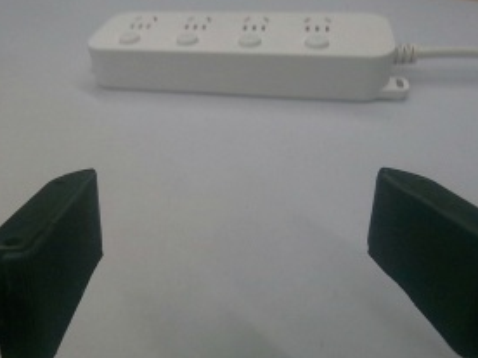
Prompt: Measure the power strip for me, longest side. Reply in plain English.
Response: Approximately 19.2 cm.

